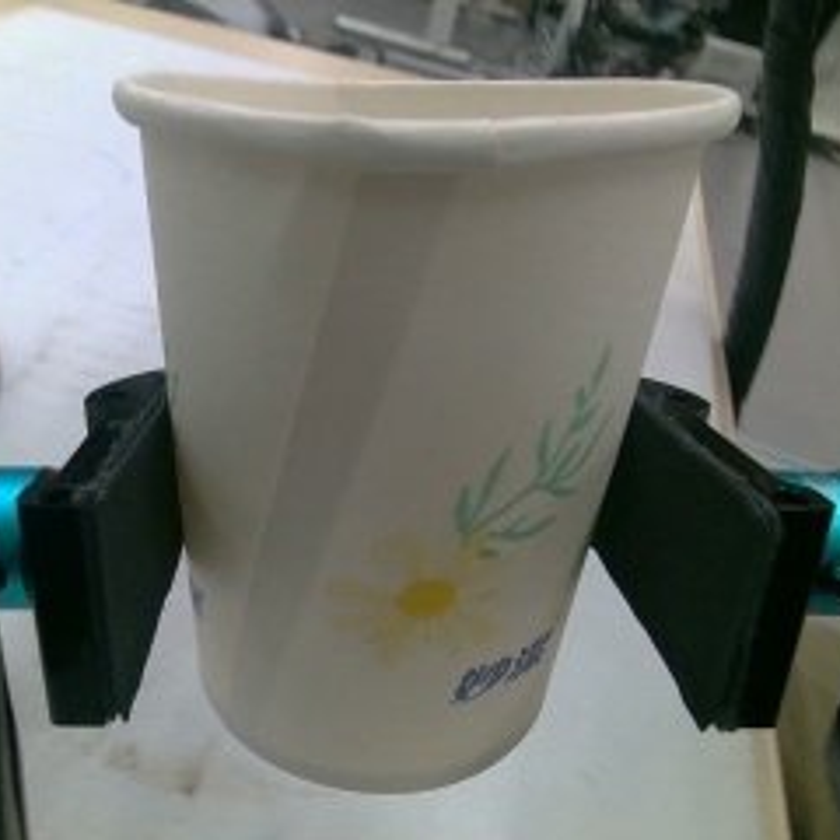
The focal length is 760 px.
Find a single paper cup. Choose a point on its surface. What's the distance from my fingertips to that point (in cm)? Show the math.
Where the fingertips would meet: at (383, 470), depth ≈ 11.4 cm
Single paper cup: at (418, 435), depth ≈ 7.3 cm
Ahead = object depth - fingertip depth = 7.3 - 11.4 = -4.1 cm
Right of the fingertips ≈ 0.0 cm
Down from the fingertips ≈ -0.6 cm
Distance = sqrt(ahead^2 + right^2 + down^2) = sqrt((-4.1)^2 + 0.0^2 + (-0.6)^2) = 4.1 cm
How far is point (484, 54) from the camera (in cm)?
263.4
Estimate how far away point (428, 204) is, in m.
0.063
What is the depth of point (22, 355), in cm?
28.8
